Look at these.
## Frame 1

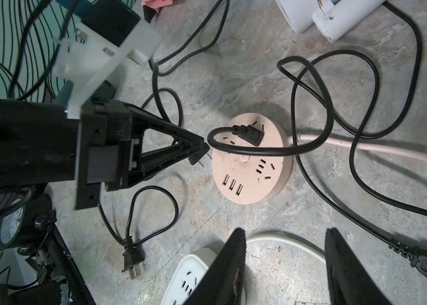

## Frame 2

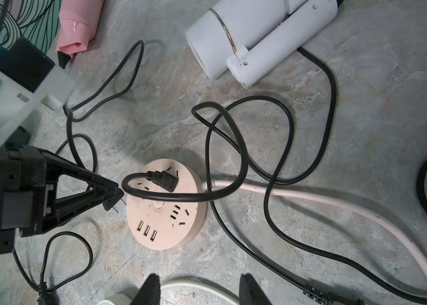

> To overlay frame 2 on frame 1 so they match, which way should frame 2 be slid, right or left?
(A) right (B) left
A
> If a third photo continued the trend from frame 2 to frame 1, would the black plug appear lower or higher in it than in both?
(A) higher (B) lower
A
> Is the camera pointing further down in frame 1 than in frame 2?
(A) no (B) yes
B
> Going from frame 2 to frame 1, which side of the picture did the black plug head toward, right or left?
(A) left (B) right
B
